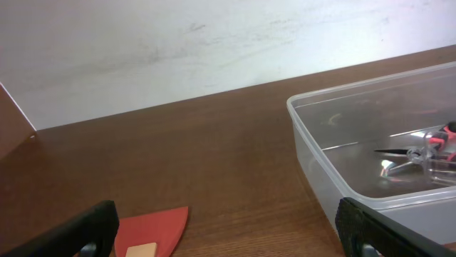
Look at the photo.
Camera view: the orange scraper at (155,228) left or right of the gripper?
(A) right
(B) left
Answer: (B)
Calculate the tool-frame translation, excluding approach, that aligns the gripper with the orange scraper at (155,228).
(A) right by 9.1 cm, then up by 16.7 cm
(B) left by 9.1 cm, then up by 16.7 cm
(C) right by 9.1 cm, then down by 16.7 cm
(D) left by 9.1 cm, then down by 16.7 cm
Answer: (D)
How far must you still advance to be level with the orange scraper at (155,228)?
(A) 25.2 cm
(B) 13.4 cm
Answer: (B)
